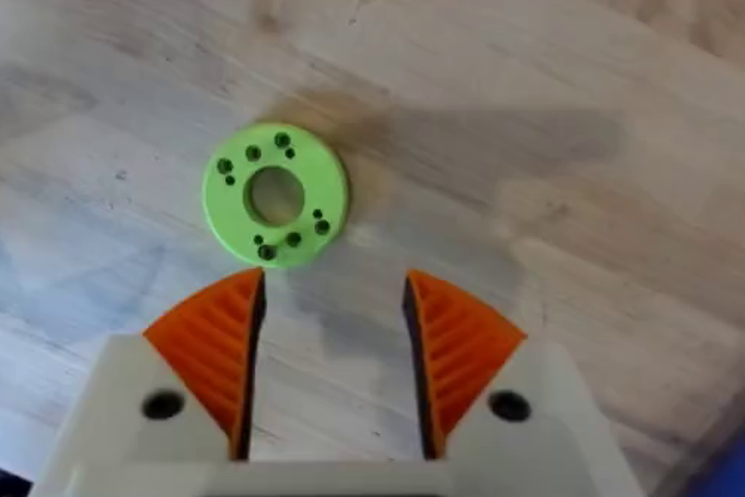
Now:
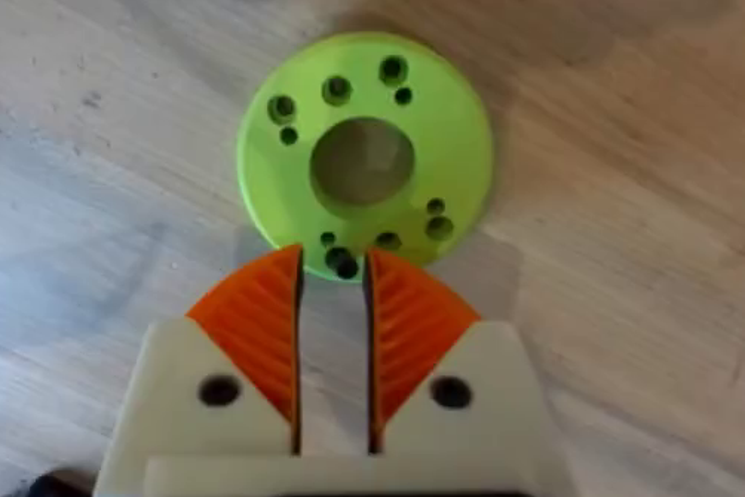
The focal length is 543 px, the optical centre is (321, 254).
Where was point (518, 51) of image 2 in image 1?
[356, 127]
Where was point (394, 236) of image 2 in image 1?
[296, 234]
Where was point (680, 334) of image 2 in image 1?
[498, 292]
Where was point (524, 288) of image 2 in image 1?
[390, 269]
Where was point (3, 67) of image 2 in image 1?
[71, 161]
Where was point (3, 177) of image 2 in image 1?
[67, 226]
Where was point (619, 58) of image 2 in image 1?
[412, 125]
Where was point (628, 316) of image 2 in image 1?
[461, 283]
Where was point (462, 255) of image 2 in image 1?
[347, 251]
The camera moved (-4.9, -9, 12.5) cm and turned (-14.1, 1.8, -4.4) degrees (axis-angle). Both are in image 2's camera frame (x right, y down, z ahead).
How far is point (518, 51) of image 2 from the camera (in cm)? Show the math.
In image 1: (356, 127)
Lens distortion: small
Corrected for the turn = (356, 127) rotated by (14.1, -1.8, 4.4) degrees = (357, -22)
Shift in x = 357 - 518 = -161 px
Pixels from centre = 357 - 321 = 36 px
Depth = (focal length * move right - pixels from centre * move ahead) / shift = (543 * (-4.9) - 36 * 12.5) / (-161) = (-2660.7 - 450) / (-161) = -3110.7 / (-161) = 19.3 cm
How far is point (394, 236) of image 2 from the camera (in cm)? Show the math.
In image 1: (296, 234)
Lens distortion: small
Corrected for the turn = (296, 234) rotated by (14.1, -1.8, 4.4) degrees = (284, 93)
Shift in y = 93 - 236 = -143 px
Pixels from centre = 93 - 254 = -161 px
Depth = (focal length * move down - pixels from centre * move ahead) / shift = (543 * (-9) - (-161) * 12.5) / (-143) = (-4887 - (-2012.5)) / (-143) = -2874.5 / (-143) = 20.1 cm
